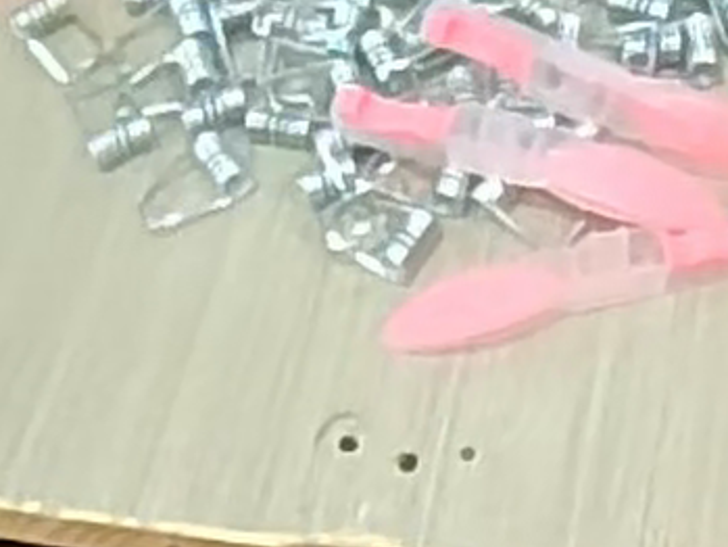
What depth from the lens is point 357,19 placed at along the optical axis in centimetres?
35.2

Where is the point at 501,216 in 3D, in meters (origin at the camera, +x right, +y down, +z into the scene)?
(0.027, -0.011, 0.323)

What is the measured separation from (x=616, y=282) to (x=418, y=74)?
66 mm

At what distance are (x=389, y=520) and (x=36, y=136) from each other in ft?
0.40

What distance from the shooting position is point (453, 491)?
0.30 metres

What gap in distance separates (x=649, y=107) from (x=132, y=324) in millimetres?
111

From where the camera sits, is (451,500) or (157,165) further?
(157,165)

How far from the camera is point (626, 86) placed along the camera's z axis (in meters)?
0.32

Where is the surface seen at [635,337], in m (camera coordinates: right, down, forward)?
(0.052, 0.012, 0.308)

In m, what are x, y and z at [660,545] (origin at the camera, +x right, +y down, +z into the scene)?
(0.052, 0.048, 0.286)

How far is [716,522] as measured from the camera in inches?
11.30

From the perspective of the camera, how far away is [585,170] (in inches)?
12.53

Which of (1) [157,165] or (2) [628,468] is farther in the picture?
(1) [157,165]

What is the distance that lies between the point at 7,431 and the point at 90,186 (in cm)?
5.7

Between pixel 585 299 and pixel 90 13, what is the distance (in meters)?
0.13

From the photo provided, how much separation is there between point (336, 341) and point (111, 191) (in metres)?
0.06

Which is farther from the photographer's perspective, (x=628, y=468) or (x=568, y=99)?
(x=568, y=99)

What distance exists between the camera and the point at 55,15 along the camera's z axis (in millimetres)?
365

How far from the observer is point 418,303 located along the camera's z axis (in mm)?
316

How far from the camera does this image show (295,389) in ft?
1.03

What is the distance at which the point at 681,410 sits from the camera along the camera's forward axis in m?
0.30
